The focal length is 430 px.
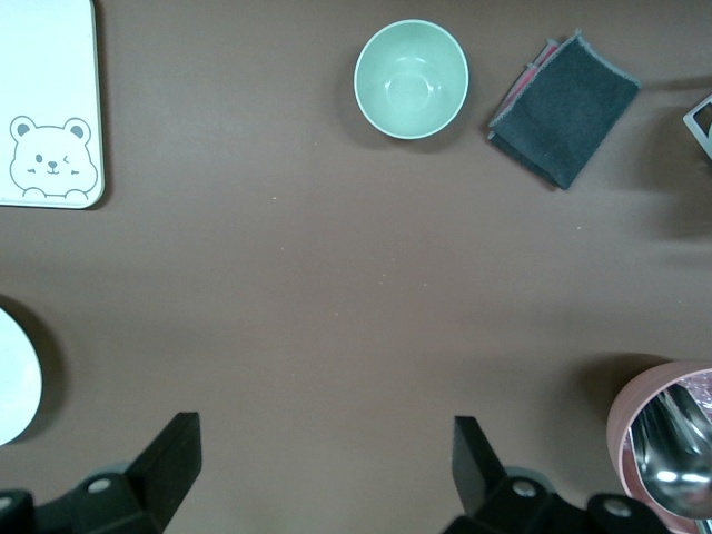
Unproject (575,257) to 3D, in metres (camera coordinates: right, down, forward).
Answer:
(0.262, -0.013, 0.517)

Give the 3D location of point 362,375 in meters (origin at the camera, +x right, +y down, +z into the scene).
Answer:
(0.004, 0.138, 0.558)

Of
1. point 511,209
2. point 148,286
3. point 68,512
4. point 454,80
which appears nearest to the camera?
point 68,512

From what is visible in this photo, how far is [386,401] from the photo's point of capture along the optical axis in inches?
22.06

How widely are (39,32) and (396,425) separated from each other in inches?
25.97

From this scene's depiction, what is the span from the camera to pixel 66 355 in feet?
1.92

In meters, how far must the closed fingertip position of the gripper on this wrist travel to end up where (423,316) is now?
0.39

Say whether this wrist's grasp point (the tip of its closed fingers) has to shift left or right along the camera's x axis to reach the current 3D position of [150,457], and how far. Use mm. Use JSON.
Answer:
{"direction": "left", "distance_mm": 47}

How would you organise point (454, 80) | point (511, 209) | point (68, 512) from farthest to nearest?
point (511, 209) → point (454, 80) → point (68, 512)

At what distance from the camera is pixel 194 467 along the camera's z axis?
0.15 metres

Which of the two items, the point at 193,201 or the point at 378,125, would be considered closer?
the point at 378,125

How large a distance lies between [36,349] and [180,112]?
38.3 centimetres

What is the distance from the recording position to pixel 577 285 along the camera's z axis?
1.711 ft

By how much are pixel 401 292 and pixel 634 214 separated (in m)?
0.29

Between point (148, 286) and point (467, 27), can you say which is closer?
point (467, 27)

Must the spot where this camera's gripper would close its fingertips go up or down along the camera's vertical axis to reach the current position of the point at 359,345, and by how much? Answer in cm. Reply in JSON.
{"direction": "down", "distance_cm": 3.8}

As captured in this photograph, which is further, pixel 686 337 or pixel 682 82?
pixel 686 337

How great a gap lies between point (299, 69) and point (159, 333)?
381 millimetres

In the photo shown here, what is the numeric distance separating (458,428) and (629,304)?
1.586 ft

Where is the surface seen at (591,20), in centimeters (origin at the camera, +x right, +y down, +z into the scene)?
(26.0, -27.7, 47.6)

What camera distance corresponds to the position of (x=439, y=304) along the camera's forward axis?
53.7 cm

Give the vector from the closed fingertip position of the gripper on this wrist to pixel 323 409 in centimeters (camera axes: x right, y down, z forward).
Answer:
(-3.6, 12.7, 40.5)

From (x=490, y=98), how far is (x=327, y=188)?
216 millimetres

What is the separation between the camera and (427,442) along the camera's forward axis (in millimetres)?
564

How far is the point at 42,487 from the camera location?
2.027 ft

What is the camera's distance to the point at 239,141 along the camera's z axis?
524 millimetres

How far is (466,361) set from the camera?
1.789 feet
